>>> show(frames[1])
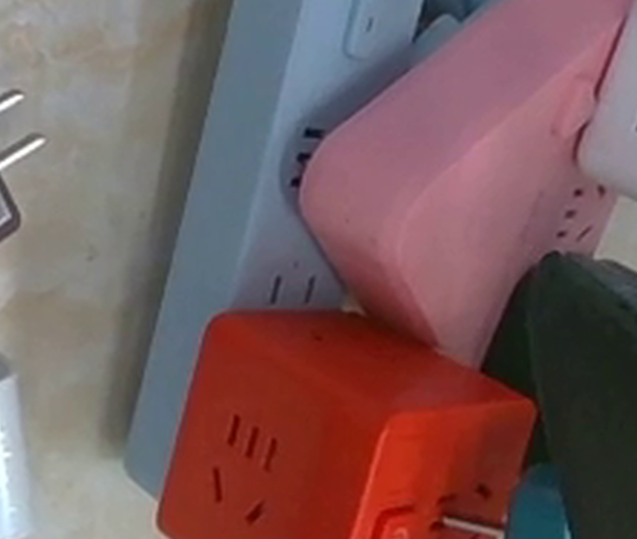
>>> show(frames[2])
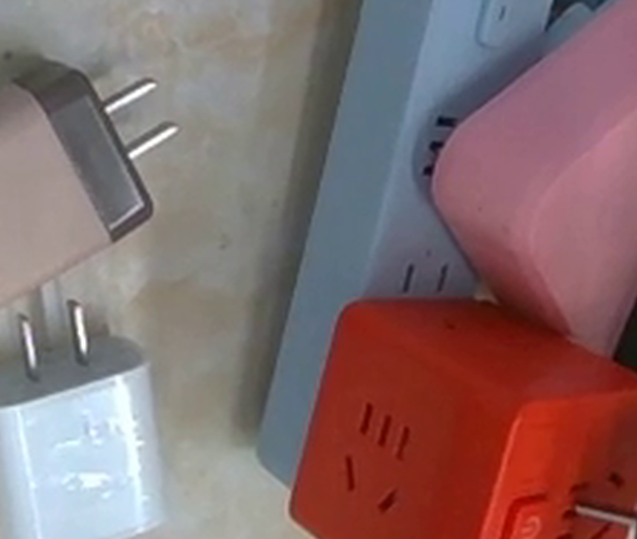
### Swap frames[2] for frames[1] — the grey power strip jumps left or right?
Left.

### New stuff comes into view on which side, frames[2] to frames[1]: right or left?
Right.

